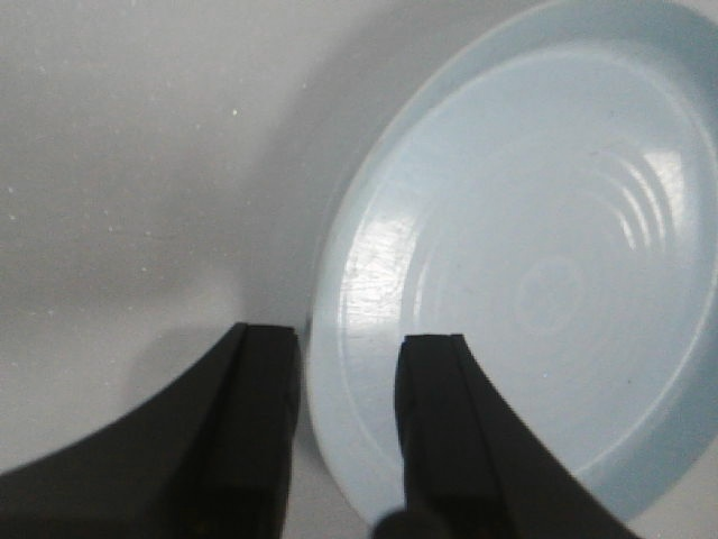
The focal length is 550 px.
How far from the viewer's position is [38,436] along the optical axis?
0.143 m

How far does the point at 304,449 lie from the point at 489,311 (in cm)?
7.4

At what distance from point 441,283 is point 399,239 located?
22 mm

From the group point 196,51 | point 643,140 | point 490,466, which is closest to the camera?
point 490,466

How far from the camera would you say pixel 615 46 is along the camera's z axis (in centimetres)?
17.4

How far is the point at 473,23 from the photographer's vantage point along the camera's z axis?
6.18 inches

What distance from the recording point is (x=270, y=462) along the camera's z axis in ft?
0.253

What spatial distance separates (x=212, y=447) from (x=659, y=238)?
0.184m

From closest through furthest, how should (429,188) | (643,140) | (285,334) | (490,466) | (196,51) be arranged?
(490,466) → (285,334) → (196,51) → (429,188) → (643,140)

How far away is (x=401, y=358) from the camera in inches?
4.37

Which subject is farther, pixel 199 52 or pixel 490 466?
pixel 199 52

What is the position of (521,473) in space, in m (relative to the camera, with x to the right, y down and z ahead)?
(0.022, 0.031, 0.075)

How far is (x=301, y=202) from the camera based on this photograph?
0.152 m

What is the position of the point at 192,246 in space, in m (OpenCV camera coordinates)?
(-0.044, 0.001, 0.145)

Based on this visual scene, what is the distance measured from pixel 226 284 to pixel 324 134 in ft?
0.161

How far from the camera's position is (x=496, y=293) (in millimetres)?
183

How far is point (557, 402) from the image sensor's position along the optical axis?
204 millimetres

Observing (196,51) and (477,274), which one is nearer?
(196,51)

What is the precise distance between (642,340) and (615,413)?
0.031 m

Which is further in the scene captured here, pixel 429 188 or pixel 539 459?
pixel 429 188

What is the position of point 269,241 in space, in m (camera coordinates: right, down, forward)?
(-0.025, -0.001, 0.152)

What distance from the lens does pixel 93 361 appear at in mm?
143

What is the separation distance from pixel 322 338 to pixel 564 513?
98 mm
